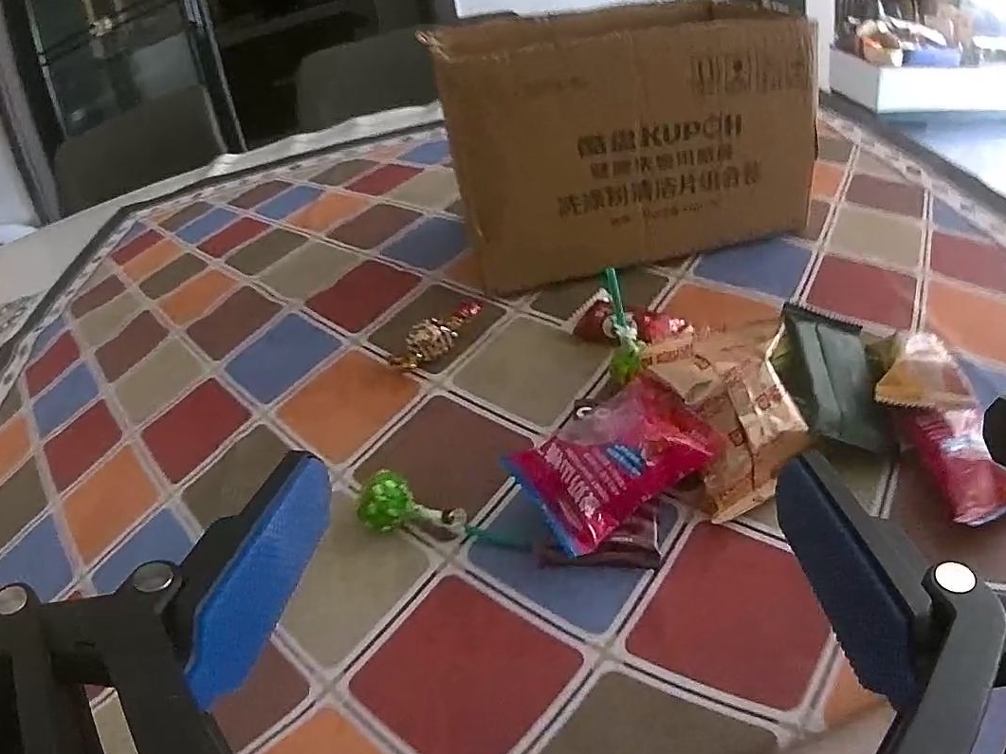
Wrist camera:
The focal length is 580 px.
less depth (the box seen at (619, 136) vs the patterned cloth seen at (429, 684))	patterned cloth
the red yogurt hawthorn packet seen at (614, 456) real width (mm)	43
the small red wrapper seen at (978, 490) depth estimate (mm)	181
